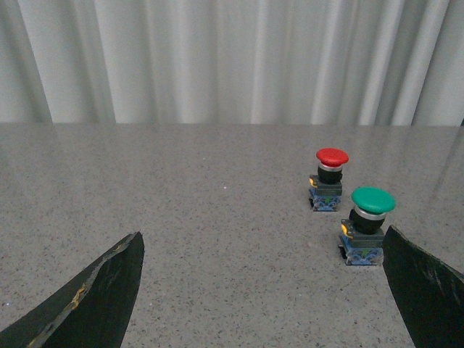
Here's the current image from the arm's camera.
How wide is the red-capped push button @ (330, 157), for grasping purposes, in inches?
Approximately 1.4 inches.
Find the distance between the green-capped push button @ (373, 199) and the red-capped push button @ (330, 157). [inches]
Approximately 3.5 inches.
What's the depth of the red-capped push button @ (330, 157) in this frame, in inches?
Approximately 13.3 inches.
